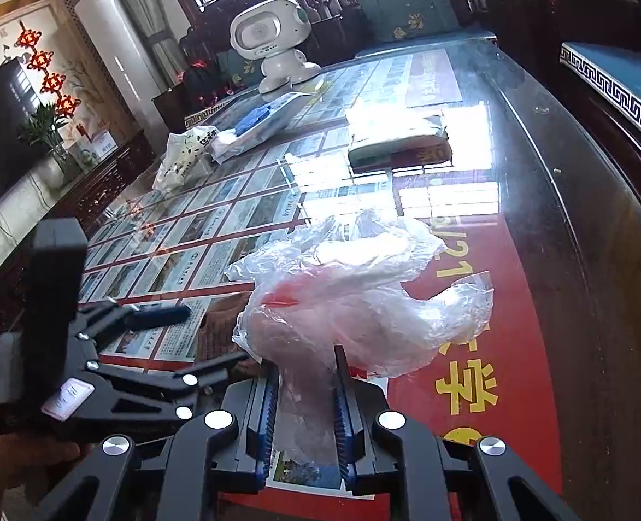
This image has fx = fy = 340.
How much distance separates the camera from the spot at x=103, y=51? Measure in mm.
1815 millimeters
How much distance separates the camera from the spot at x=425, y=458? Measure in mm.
63 millimeters
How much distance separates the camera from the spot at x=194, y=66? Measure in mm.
1749 millimeters
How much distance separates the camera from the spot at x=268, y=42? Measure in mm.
868 millimeters
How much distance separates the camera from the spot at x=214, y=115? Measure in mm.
1073 millimeters
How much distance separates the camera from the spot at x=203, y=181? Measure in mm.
546 millimeters
